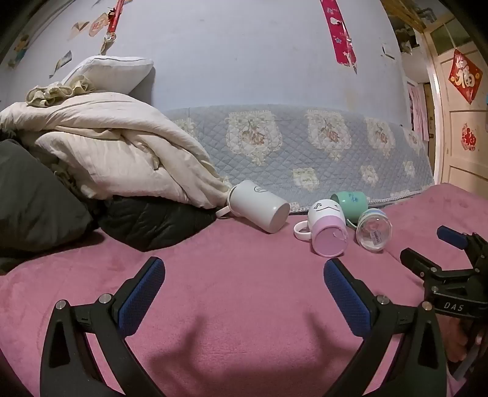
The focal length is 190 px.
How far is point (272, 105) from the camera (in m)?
0.609
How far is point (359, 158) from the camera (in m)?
0.618
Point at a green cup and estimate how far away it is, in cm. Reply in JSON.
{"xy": [353, 203], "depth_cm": 42.4}
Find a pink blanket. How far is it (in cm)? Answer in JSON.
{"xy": [243, 317], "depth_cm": 16.6}
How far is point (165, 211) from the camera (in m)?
0.333
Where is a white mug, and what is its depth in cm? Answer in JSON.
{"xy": [248, 200], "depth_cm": 38.8}
